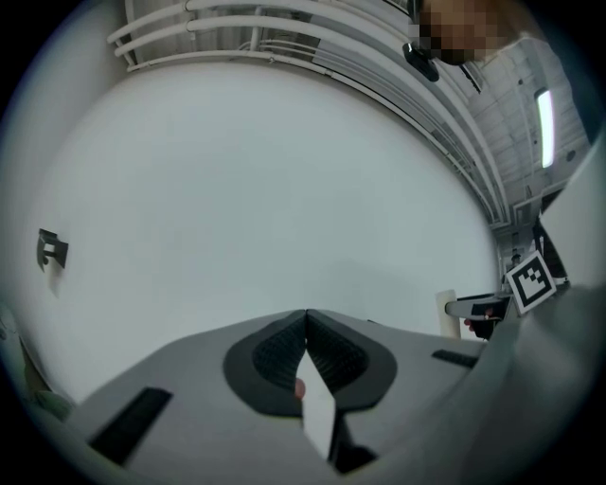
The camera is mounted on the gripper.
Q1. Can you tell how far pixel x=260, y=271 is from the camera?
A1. about 326 millimeters

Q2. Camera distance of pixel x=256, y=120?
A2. about 423 millimeters

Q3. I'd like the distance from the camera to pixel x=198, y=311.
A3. about 265 millimeters

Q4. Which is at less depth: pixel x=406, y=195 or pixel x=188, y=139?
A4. pixel x=188, y=139

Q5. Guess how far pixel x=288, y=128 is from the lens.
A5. about 452 millimeters

